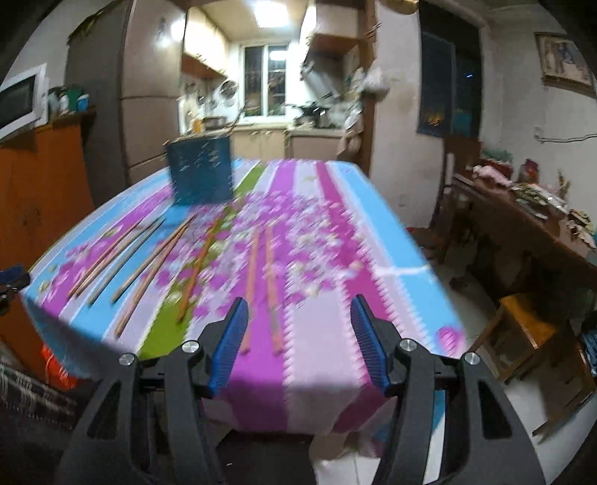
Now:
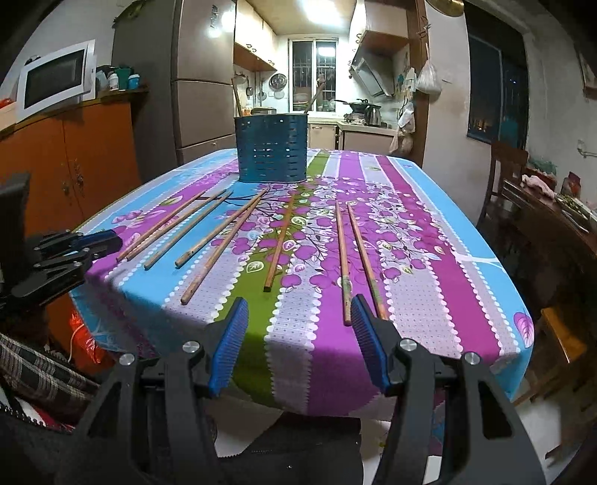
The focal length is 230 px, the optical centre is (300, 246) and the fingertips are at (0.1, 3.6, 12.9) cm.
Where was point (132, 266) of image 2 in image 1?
[80, 303]
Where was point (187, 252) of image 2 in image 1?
[120, 287]
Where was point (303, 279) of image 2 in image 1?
[210, 310]
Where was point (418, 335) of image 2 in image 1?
[314, 363]
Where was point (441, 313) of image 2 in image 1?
[343, 338]
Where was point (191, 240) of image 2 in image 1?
[125, 274]
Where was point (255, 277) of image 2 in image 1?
[171, 311]
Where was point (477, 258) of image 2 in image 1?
[402, 269]
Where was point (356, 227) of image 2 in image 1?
[269, 250]
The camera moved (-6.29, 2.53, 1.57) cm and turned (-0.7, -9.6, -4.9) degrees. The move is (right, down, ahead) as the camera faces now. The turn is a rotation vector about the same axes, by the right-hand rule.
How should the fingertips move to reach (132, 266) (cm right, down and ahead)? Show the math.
Same point in image 1: (80, 303)
Lens distortion: too large to triangulate
Depth by eye ≈ 22.6 cm
Right of the camera ≈ -20.6 cm
Down from the camera ≈ 2.5 cm
From the fingertips = (right, down, depth) − fingertips = (-20.6, 2.5, 22.6) − (0.1, 3.6, 12.9) = (-20.7, -1.1, 9.7) cm
Would closing now pinch that exact spot? no
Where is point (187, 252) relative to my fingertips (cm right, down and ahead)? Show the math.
Same point in image 1: (120, 287)
Lens distortion: too large to triangulate
Depth by eye ≈ 24.1 cm
Right of the camera ≈ -12.9 cm
Down from the camera ≈ 0.6 cm
From the fingertips = (right, down, depth) − fingertips = (-12.9, 0.6, 24.1) − (0.1, 3.6, 12.9) = (-13.0, -3.0, 11.2) cm
Would closing now pinch that exact spot? no
